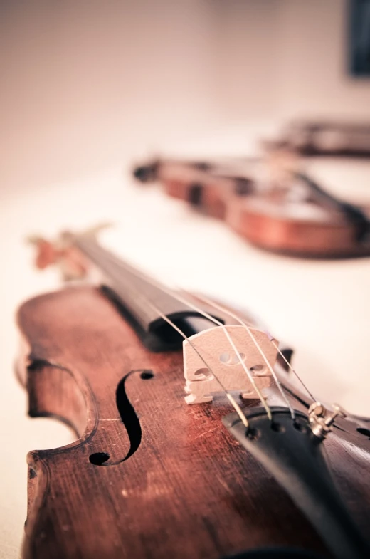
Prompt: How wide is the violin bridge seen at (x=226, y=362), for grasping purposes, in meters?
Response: approx. 0.039 m

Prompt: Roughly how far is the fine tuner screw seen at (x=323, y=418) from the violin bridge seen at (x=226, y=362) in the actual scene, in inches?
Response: approx. 1.8 in

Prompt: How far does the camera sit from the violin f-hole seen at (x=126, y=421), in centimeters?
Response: approx. 31.4 cm

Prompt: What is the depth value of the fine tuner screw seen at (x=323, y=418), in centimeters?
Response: approx. 28.4 cm

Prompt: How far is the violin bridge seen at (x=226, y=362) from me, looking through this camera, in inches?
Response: approx. 12.1 in

